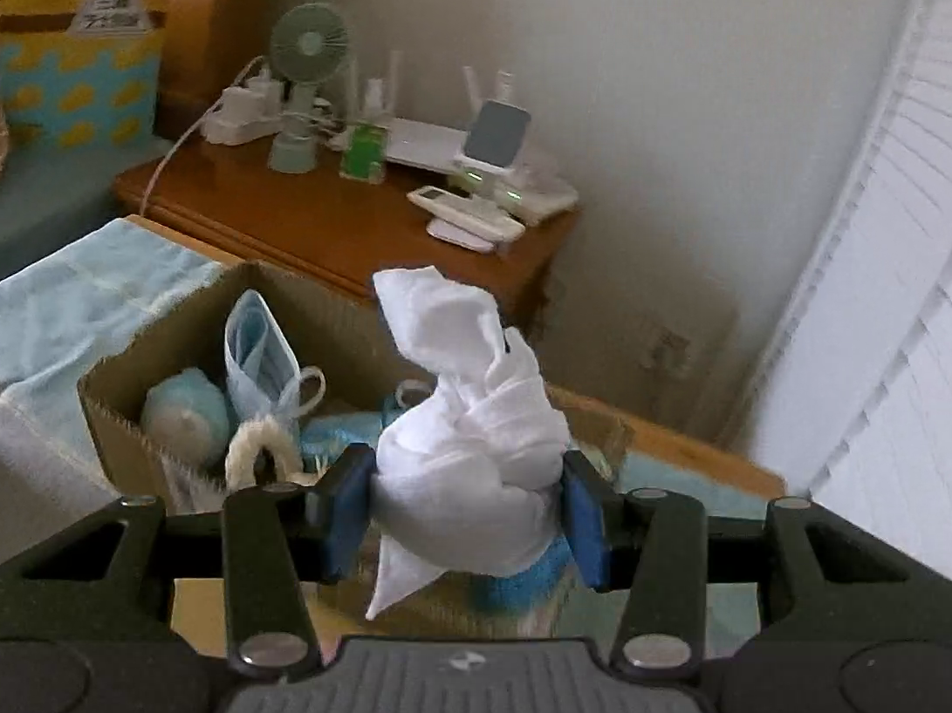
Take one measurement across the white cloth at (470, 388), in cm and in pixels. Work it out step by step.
True span ~ 5.9 cm
Endpoints: (467, 571), (472, 288)
Span in pixels = sqrt((472 - 467)**2 + (571 - 288)**2) = 283 px
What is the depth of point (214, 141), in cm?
81.4
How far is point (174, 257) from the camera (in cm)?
46.7
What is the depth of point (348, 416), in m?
0.325
